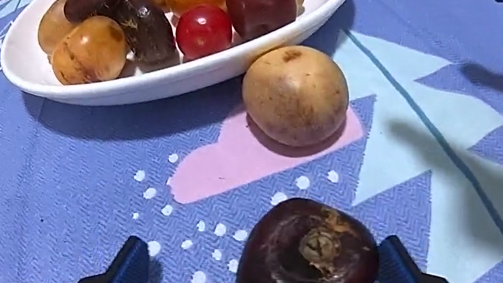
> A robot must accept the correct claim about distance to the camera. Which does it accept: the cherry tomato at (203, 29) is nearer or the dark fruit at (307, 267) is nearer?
the dark fruit is nearer
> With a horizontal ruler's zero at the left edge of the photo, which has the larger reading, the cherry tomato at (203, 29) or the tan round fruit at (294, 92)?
the tan round fruit
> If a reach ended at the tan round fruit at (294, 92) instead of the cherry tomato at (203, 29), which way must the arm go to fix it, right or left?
left
